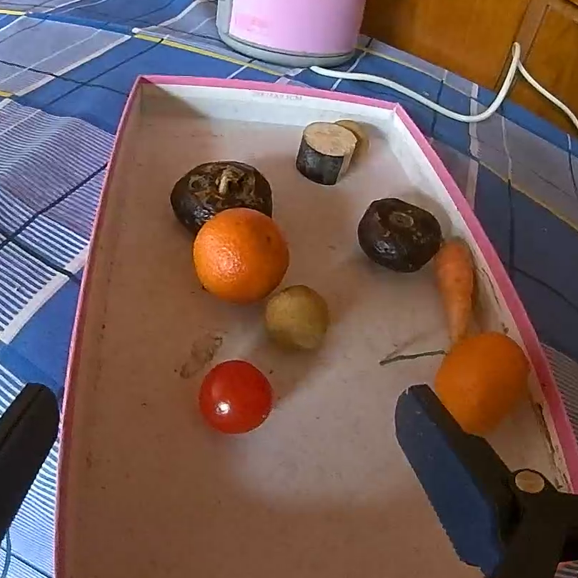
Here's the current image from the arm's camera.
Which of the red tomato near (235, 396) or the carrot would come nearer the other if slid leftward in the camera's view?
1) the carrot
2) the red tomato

1) the carrot

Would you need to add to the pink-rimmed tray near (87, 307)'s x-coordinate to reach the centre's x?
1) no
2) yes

2) yes

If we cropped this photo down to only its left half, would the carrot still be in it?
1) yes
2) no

2) no

